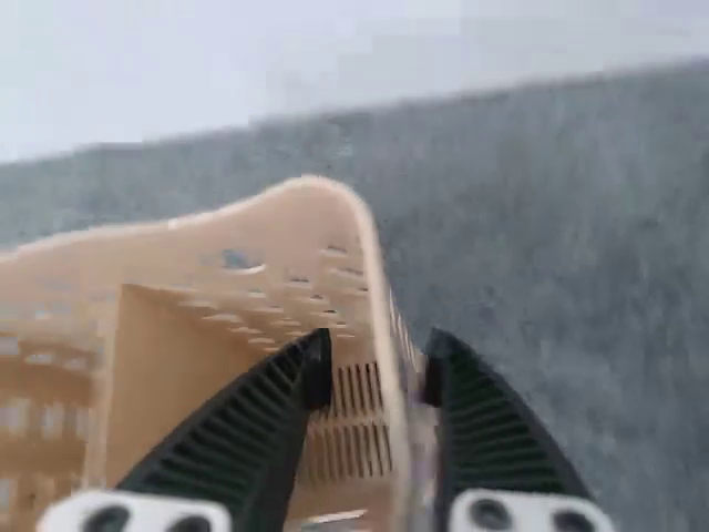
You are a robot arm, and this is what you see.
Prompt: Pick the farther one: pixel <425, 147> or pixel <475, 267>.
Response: pixel <425, 147>

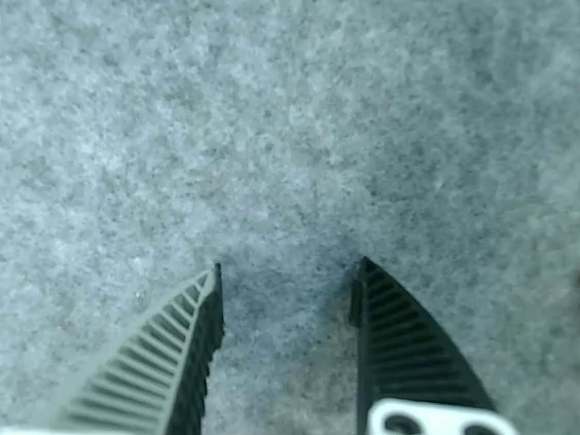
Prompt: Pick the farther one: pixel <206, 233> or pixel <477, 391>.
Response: pixel <206, 233>

